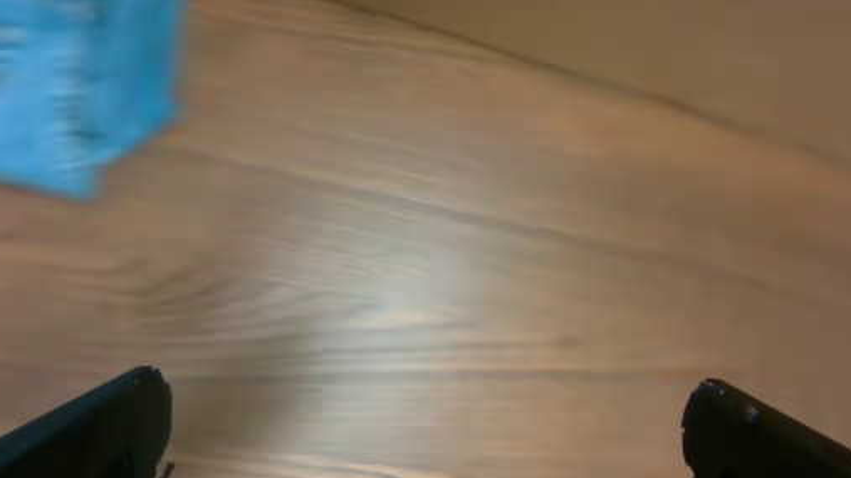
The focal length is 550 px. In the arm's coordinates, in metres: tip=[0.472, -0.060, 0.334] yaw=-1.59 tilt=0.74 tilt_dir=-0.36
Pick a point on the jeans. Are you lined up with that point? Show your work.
Jeans: at (19, 51)
Spot straight below the gripper: (297, 349)
Offset right in the picture ≈ -0.199 m
Offset up in the picture ≈ 0.194 m
Picture right, in the arm's axes = (cos(yaw), sin(yaw)) = (cos(-1.59), sin(-1.59)) = (-0.019, -1.000)
Picture up, in the arm's axes = (-sin(yaw), cos(yaw)) = (1.000, -0.019)
Move = offset right * picture right + offset up * picture up = -0.199 * (-0.019, -1.000) + 0.194 * (1.000, -0.019) = (0.198, 0.195) m
Target = tip + move = (0.472, -0.060) + (0.198, 0.195) = (0.670, 0.135) m
Distance to move = sqrt(0.198^2 + 0.195^2) = 0.278 m
Lined up (within 0.02 m)? 0.278 >= 0.02, so no
